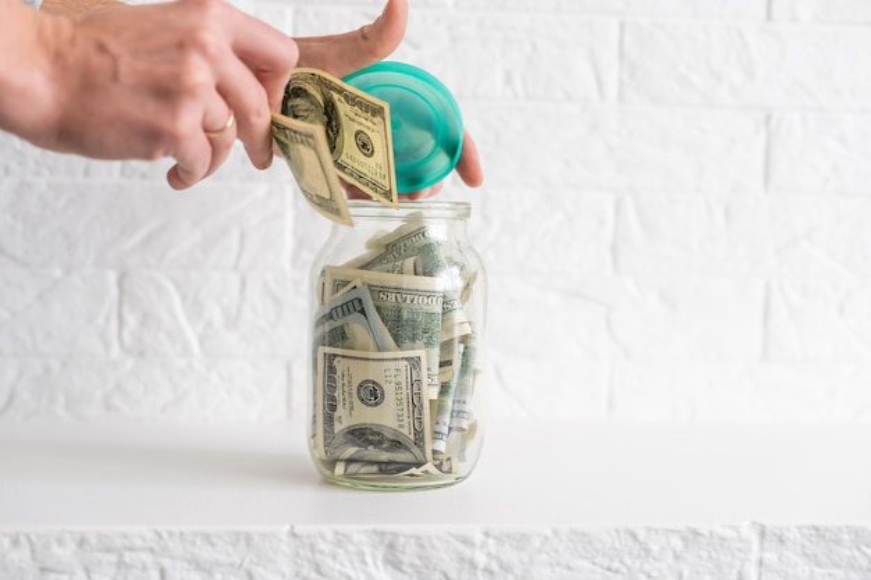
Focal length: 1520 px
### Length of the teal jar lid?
I'd guess 8.0 centimeters.

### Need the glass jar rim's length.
Maybe 7.6 centimeters.

